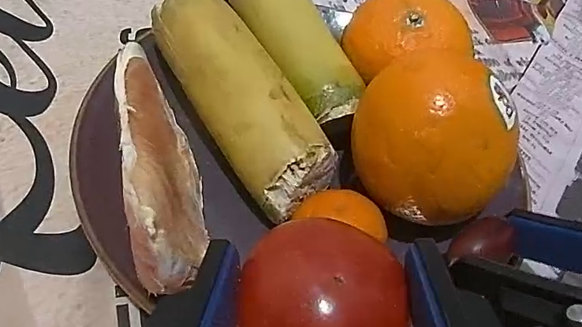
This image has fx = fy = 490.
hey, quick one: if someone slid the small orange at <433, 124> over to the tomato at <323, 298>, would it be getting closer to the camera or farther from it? closer
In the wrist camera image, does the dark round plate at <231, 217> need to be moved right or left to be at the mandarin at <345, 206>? right
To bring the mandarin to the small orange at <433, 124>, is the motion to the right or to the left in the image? right
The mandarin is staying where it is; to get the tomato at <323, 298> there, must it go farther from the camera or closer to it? farther
